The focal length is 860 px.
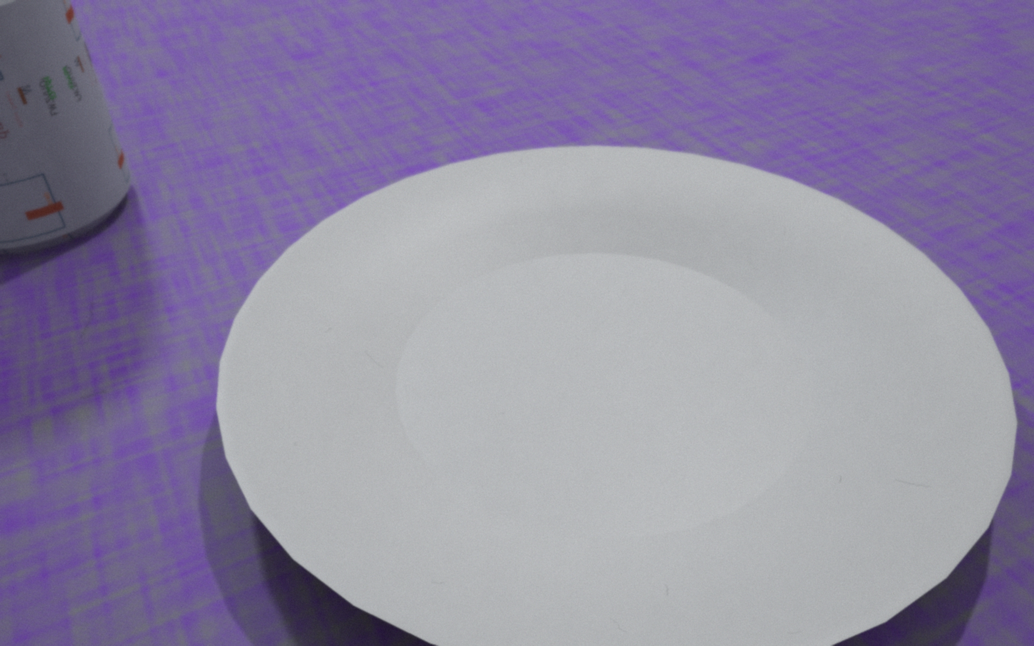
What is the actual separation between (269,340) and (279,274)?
0.086ft

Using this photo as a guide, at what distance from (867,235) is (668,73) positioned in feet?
0.553

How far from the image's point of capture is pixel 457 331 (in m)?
0.250

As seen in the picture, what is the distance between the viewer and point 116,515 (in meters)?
0.206

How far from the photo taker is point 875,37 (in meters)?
0.424

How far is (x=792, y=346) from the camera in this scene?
0.241 m

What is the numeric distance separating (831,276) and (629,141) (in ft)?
0.394

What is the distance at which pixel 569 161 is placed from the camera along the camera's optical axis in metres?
0.297

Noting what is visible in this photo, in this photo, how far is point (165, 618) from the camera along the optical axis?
18.4 cm

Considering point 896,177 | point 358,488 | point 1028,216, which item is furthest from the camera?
point 896,177

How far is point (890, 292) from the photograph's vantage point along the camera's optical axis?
0.241 m

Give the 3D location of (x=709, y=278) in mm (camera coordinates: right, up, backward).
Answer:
(60, 14, -267)

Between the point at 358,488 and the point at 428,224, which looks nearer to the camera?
the point at 358,488

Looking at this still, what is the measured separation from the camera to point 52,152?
277 mm

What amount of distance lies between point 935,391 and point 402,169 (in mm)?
205

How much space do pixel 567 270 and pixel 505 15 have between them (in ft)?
0.786

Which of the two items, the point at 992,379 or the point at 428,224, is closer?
the point at 992,379

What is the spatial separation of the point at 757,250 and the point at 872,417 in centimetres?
7.3

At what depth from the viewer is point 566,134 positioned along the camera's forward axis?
13.87 inches

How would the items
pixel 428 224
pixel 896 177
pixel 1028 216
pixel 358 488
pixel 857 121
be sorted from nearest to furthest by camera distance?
pixel 358 488
pixel 428 224
pixel 1028 216
pixel 896 177
pixel 857 121

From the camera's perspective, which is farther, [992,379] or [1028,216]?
[1028,216]

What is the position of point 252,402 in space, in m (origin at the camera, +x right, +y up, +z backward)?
(-0.064, -0.019, -0.209)

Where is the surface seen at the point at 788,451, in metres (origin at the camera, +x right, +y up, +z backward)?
(0.067, -0.032, -0.211)
